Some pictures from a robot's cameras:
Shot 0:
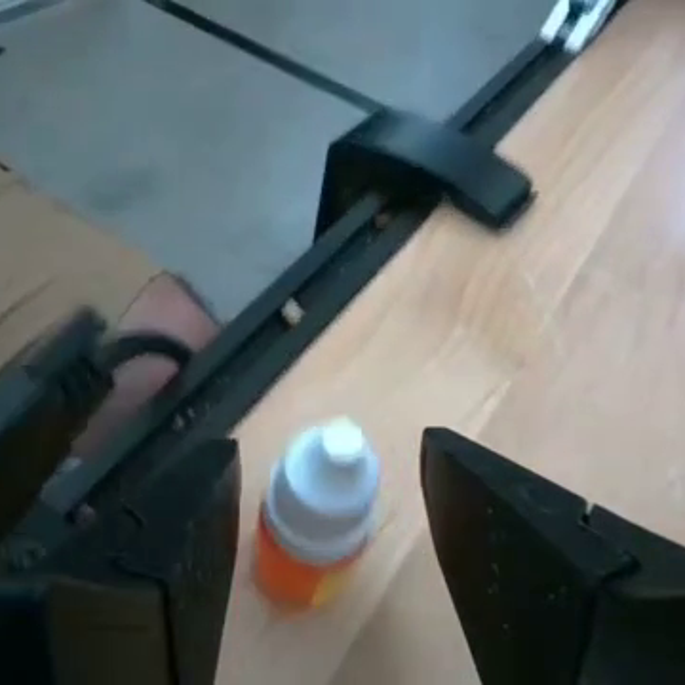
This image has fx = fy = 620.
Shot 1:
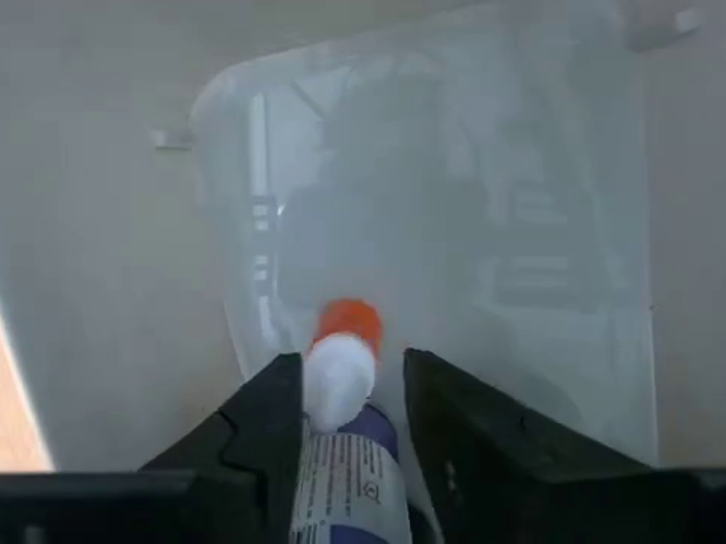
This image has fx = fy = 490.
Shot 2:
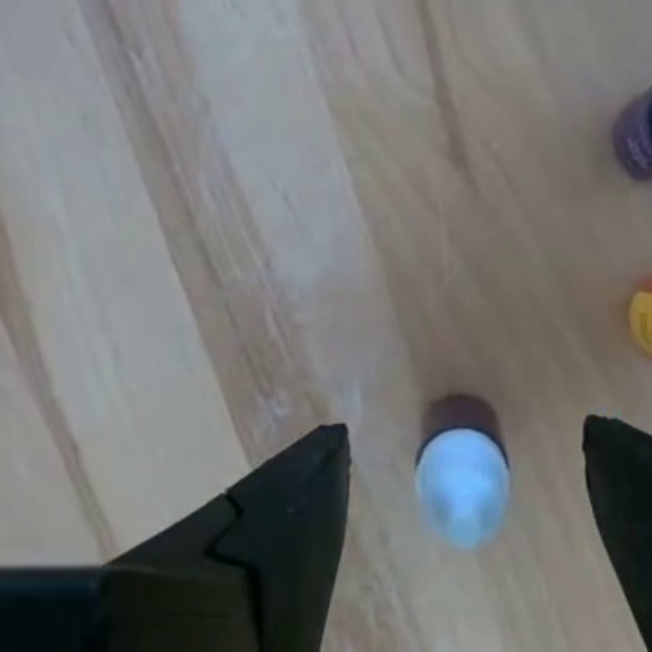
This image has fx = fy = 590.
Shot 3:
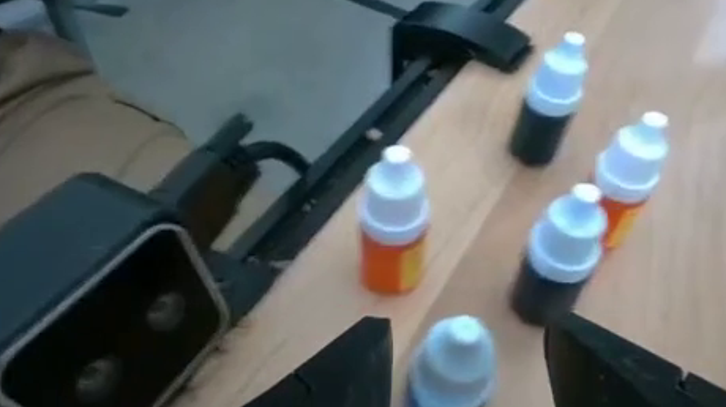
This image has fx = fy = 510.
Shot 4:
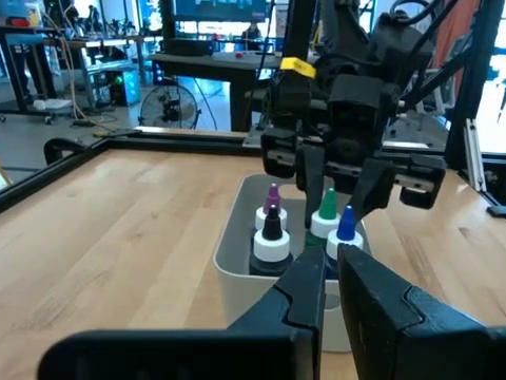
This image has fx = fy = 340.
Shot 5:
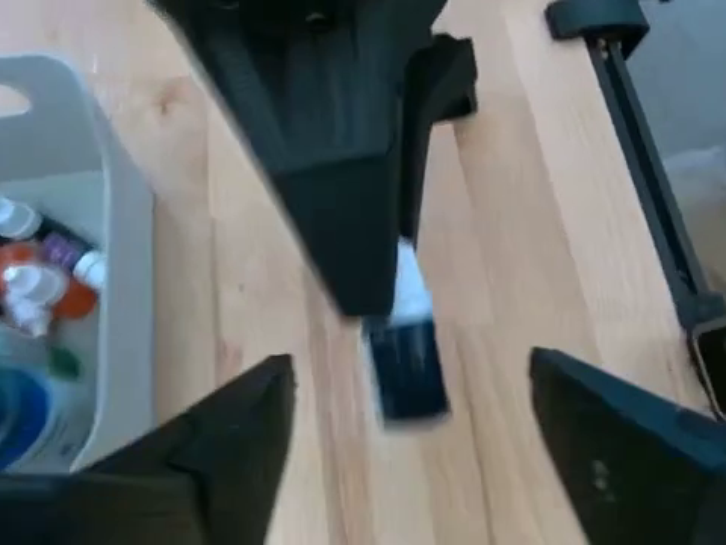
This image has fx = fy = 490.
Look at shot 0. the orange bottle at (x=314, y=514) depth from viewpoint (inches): 3.4
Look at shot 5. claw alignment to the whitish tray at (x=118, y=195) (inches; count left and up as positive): (4.7, 0.6)
